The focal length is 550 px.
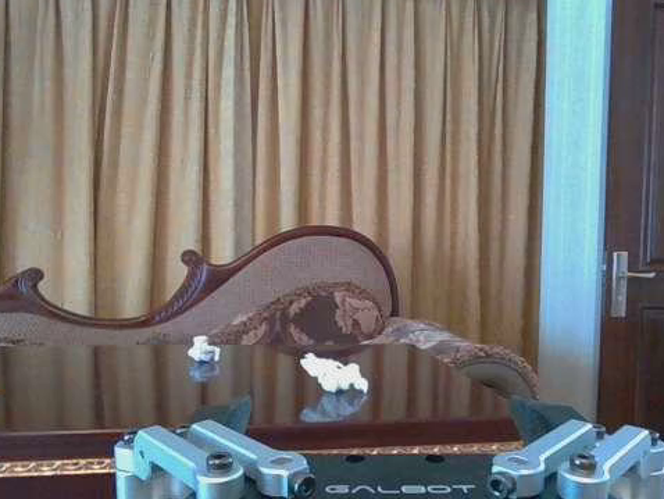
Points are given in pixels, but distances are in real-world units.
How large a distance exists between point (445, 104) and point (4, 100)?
2.072 metres

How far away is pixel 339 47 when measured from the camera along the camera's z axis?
276.1cm

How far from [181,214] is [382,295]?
1.064 metres

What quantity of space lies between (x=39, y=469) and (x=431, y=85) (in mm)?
2671

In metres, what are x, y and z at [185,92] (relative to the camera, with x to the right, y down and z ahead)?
(-0.682, -0.732, 2.615)

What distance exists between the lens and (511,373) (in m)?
1.343

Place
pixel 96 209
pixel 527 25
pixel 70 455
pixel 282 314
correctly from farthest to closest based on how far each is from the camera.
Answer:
pixel 527 25, pixel 96 209, pixel 282 314, pixel 70 455

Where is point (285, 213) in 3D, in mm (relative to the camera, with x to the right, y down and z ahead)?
(-223, -174, 2687)

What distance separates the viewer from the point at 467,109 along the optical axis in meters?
2.840

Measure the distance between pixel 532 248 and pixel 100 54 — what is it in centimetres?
232.9

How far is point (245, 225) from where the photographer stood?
2.634 m

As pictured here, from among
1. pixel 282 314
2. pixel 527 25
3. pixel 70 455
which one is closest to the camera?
pixel 70 455

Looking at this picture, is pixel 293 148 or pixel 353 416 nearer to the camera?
pixel 353 416

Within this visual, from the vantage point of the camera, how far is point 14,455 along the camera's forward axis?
488 millimetres

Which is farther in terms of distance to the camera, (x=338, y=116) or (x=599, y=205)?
(x=338, y=116)

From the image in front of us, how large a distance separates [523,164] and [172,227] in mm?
1827

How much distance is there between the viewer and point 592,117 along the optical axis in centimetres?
209.1

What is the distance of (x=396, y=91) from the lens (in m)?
2.790

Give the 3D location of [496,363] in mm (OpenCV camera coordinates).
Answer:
(417, 288, 1341)

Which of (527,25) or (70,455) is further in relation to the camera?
(527,25)

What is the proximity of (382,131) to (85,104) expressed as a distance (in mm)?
1395

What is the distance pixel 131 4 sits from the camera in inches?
102.14

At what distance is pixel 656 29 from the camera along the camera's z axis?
6.332 feet
